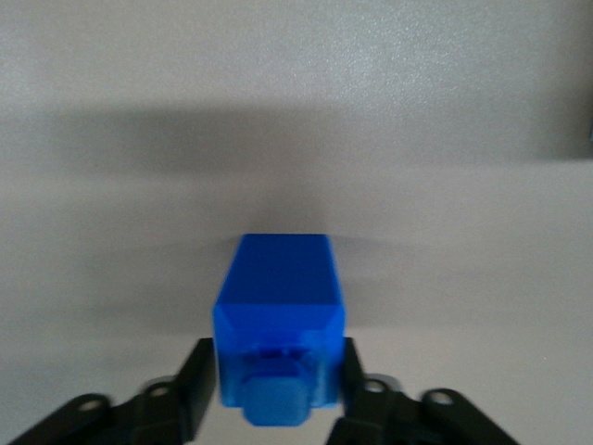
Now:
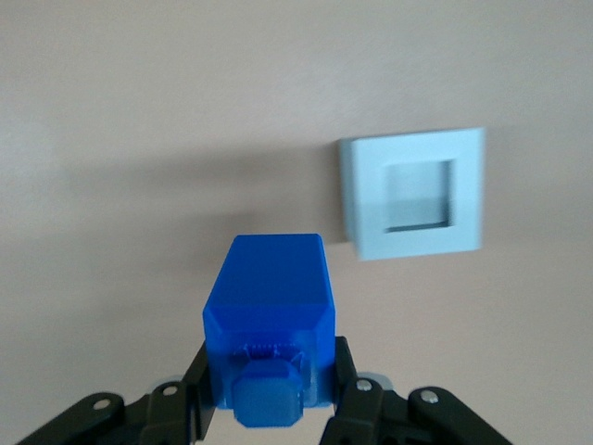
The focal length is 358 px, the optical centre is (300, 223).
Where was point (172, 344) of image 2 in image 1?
hidden
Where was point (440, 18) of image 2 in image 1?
out of view
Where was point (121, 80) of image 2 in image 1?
out of view
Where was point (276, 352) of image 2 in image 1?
moved
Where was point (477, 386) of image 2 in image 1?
out of view
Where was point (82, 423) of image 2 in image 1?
on the gripper
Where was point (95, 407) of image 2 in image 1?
on the gripper
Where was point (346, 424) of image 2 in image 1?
on the gripper
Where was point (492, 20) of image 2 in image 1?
out of view
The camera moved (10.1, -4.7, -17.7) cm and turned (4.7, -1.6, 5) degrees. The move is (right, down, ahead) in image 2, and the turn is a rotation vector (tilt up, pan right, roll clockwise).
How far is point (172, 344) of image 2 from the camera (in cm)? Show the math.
Same point in image 1: hidden, so can't triangulate
Depth ≈ 37.4 cm
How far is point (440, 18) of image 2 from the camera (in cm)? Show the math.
Same point in image 1: out of view, so can't triangulate
Depth ≈ 30.4 cm
